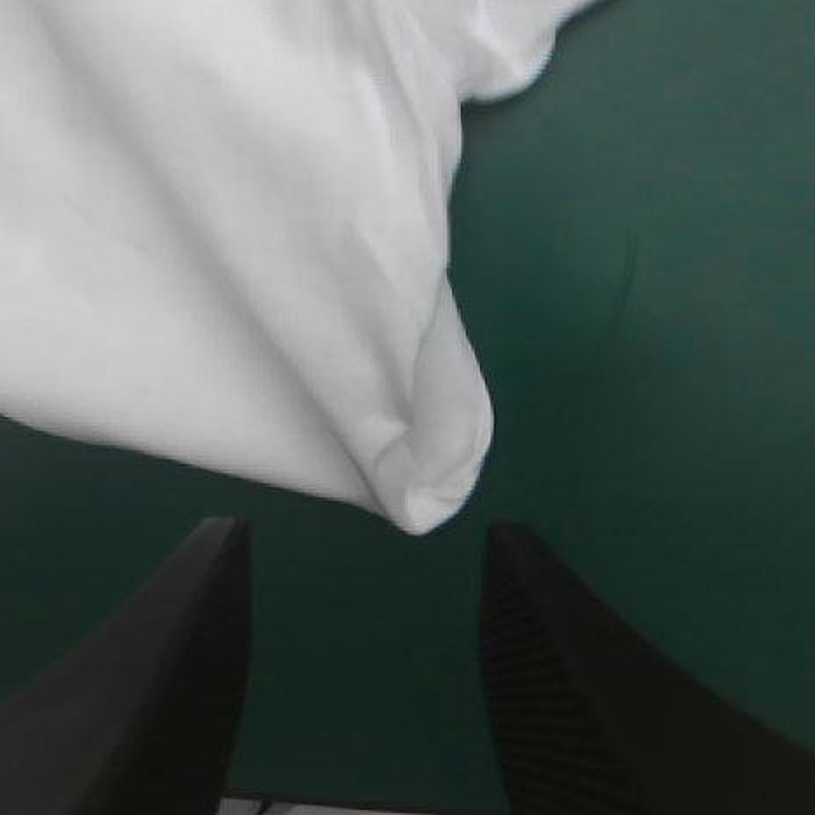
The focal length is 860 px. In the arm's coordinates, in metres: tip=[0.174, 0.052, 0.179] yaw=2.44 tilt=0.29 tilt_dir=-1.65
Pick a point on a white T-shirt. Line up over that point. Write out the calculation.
White T-shirt: at (135, 212)
Spot straight below the gripper: (418, 454)
Error right in the image ≈ -0.072 m
Error up in the image ≈ 0.054 m
Image right, in the arm's axes = (cos(yaw), sin(yaw)) = (cos(2.44), sin(2.44)) = (-0.764, 0.645)
Image up, in the arm's axes = (-sin(yaw), cos(yaw)) = (-0.645, -0.764)
Move = error right × image right + error up × image up = -0.072 × (-0.764, 0.645) + 0.054 × (-0.645, -0.764) = (0.020, -0.088) m
New position = tip + move = (0.174, 0.052) + (0.020, -0.088) = (0.194, -0.036) m
Length of the move = √(0.020² + (-0.088)²) = 0.090 m
Lined up before moving (within 0.02 m)? 0.090 ≥ 0.02, so no
